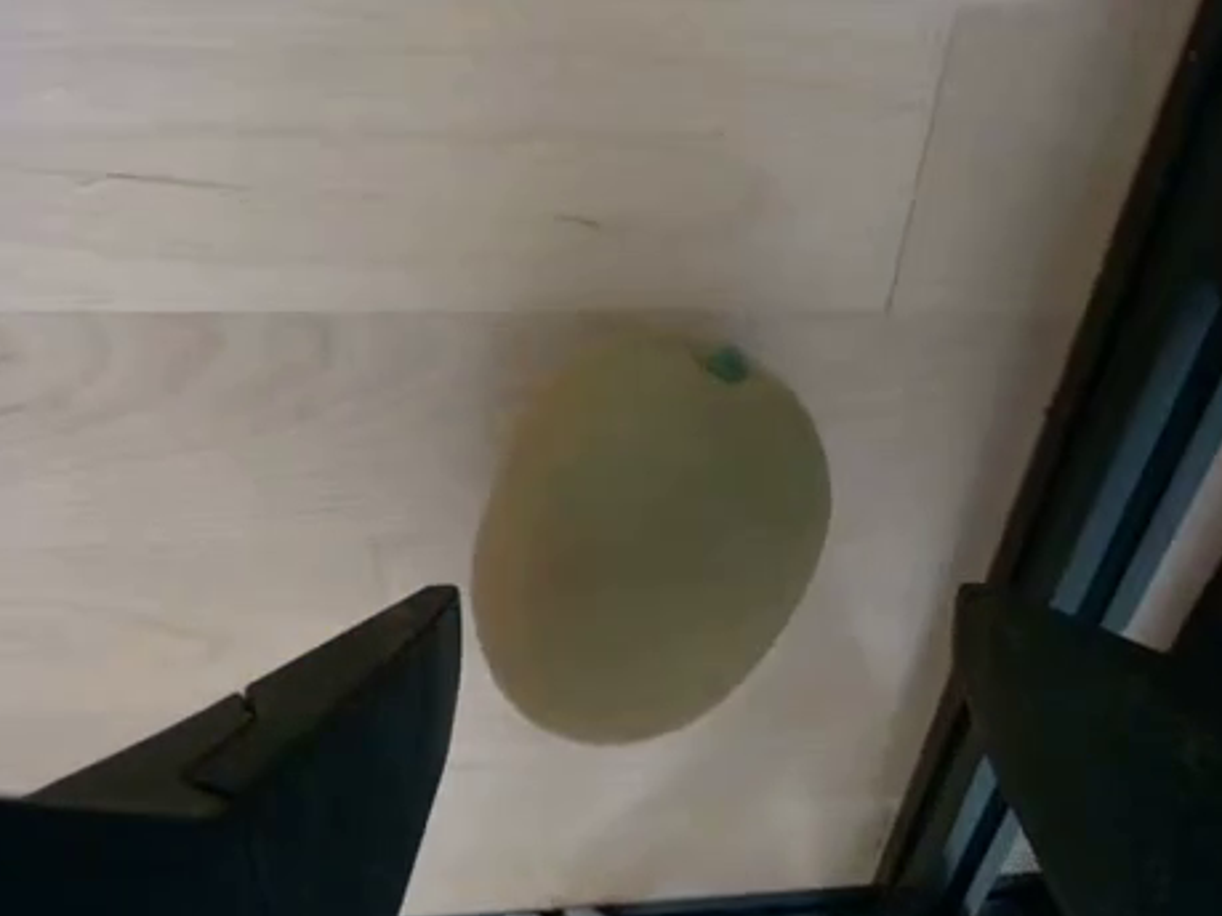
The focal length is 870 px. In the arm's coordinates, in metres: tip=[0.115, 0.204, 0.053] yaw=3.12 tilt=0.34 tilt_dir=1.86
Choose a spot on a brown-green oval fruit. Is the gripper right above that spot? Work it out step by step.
Brown-green oval fruit: at (656, 520)
Going straight down, the gripper lands at: (678, 512)
Gap right in the image ≈ -0.003 m
Gap up in the image ≈ -0.001 m
Image right, in the arm's axes = (cos(yaw), sin(yaw)) = (cos(3.12), sin(3.12)) = (-1.000, 0.022)
Image up, in the arm's axes = (-sin(yaw), cos(yaw)) = (-0.022, -1.000)
Move = gap right * image right + gap up * image up = -0.003 * (-1.000, 0.022) + (-0.001) * (-0.022, -1.000) = (0.003, 0.001) m
Goal = tip + move = (0.115, 0.204) + (0.003, 0.001) = (0.118, 0.205) m
Distance to move = sqrt(0.003^2 + 0.001^2) = 0.003 m
Lined up (within 0.02 m)? 0.003 < 0.02, so yes
